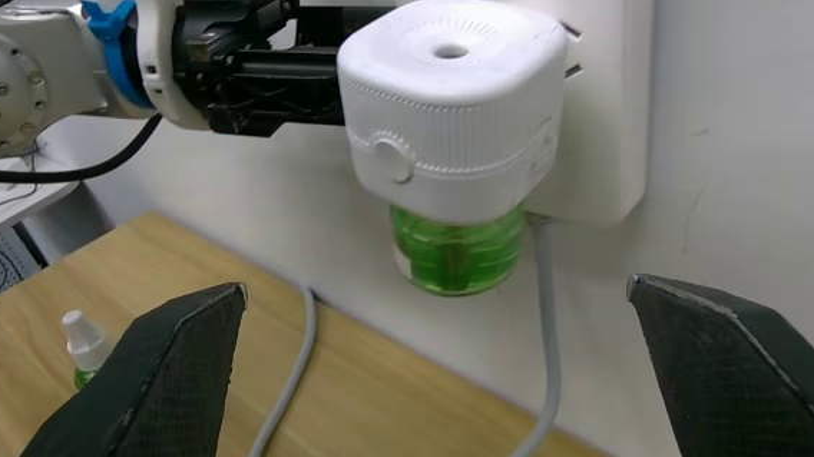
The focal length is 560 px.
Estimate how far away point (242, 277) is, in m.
0.488
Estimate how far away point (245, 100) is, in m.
0.209
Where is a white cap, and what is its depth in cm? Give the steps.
Pixel: (91, 347)
Opposite edges: (70, 353), (98, 325)
Size in the image = √((98 - 70)² + (353 - 325)²) = 40 px
Real size ≈ 2.7 cm
Depth = focal length × real size / size in the image = 560 × 2.7 / 40 = 37.8 cm
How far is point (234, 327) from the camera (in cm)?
9.7
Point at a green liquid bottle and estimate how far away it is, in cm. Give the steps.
Pixel: (446, 260)
Opposite edges: (394, 251), (518, 251)
Size in the image = 518 - 394 = 124 px
Real size ≈ 4.1 cm
Depth = focal length × real size / size in the image = 560 × 4.1 / 124 = 18.5 cm
